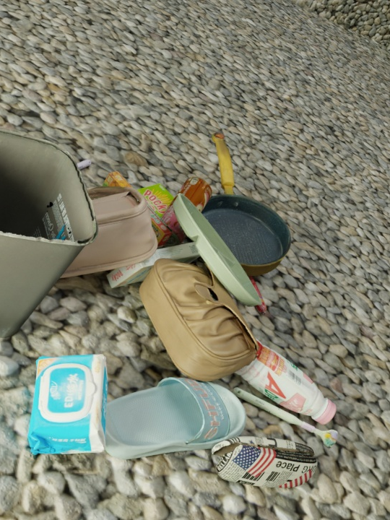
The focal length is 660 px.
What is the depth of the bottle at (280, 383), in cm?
107.0
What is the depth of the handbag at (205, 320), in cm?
100.1
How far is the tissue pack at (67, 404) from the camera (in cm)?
82.0
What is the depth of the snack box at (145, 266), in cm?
110.3
